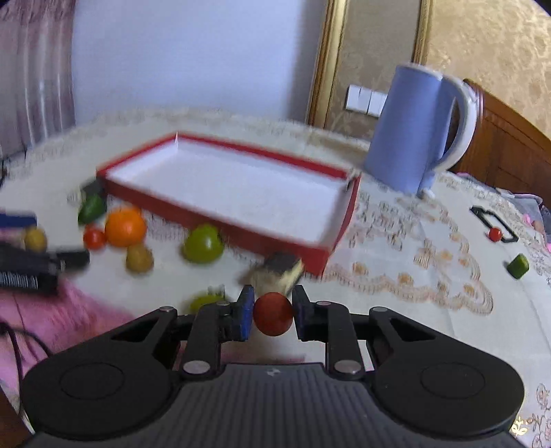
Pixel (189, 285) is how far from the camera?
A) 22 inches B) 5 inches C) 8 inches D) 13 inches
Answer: C)
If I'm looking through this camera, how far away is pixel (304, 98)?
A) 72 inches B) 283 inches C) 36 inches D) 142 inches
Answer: C)
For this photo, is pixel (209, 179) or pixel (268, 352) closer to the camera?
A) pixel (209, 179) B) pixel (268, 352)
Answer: B)
